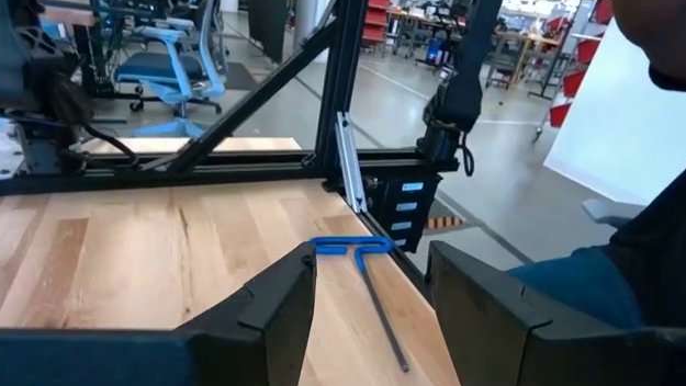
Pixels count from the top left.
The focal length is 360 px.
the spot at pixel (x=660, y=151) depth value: 2434mm
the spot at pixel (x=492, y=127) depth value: 4162mm
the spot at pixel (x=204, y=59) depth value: 2221mm
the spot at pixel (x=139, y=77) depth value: 2075mm
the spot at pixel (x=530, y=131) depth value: 4307mm
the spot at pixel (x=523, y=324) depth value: 60mm
